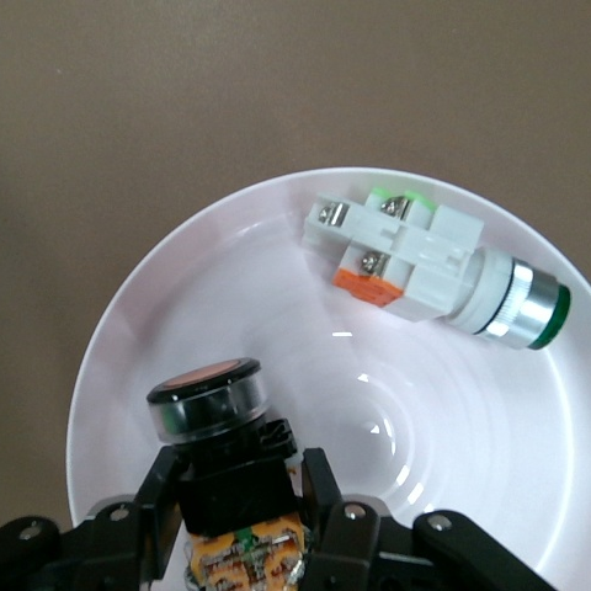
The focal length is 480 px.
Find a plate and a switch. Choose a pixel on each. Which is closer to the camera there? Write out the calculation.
Plate: pixel (580, 493), depth ≈ 15.4 cm
Switch: pixel (207, 393), depth ≈ 13.3 cm
Comparison: 13.3 < 15.4
Closer to the camera: switch
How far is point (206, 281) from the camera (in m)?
0.166
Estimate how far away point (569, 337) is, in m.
0.156
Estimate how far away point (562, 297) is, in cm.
14.1
